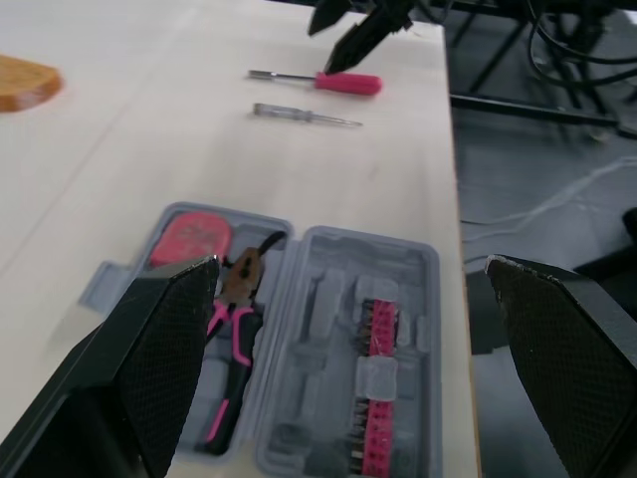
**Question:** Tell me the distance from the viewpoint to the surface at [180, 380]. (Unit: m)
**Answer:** 0.075 meters

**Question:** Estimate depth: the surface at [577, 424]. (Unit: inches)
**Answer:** 2.7 inches

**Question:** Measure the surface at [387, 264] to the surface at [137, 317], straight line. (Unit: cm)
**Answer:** 29.9 centimeters

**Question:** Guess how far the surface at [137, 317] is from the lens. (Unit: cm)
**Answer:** 6.5 centimeters

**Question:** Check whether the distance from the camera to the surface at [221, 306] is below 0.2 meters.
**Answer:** no

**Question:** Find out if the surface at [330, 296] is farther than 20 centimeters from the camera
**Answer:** yes

